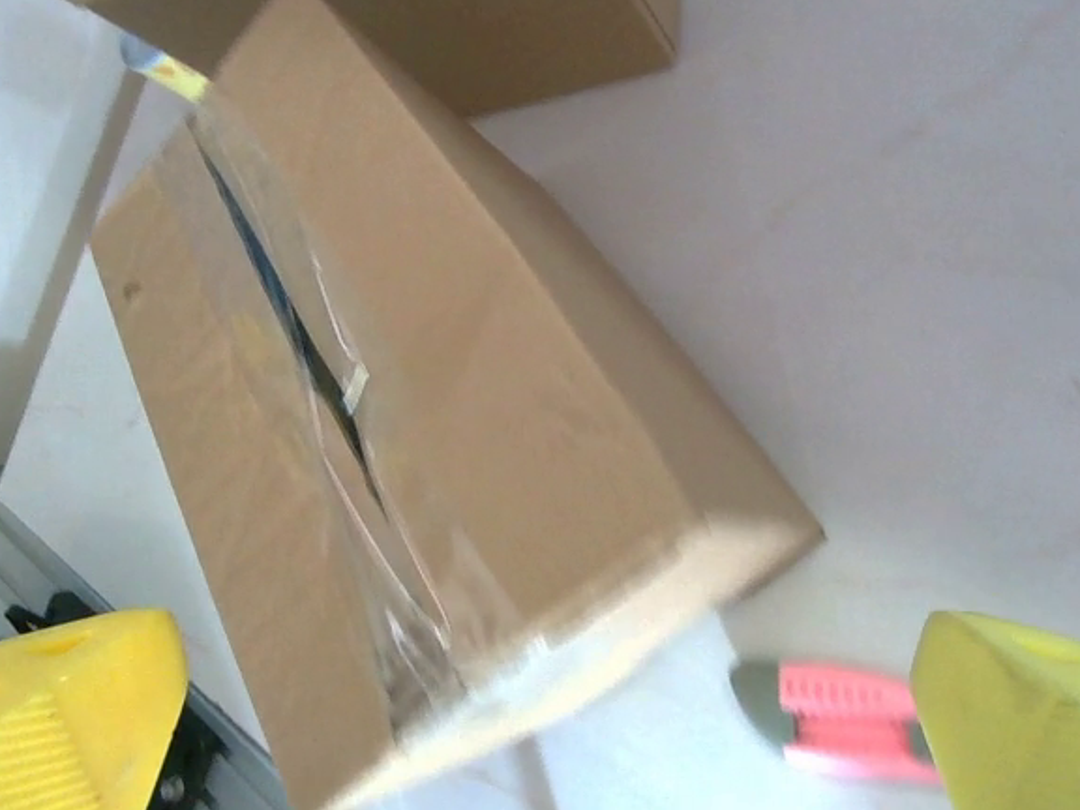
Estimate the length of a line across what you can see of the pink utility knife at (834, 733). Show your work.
Real size ≈ 3.9 cm
Opposite edges: (832, 774), (839, 668)
Size in the image = √((839 - 832)² + (774 - 668)²) = 106 px
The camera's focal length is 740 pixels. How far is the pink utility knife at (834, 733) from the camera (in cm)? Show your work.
Depth = focal length × real size / size in the image = 740 × 3.9 / 106 = 27.2 cm
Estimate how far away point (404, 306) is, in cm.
20.0
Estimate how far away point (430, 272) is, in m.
0.20
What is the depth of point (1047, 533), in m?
0.25
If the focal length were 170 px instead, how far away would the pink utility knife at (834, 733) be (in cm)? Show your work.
Depth = focal length × real size / size in the image = 170 × 3.9 / 106 = 6.3 cm
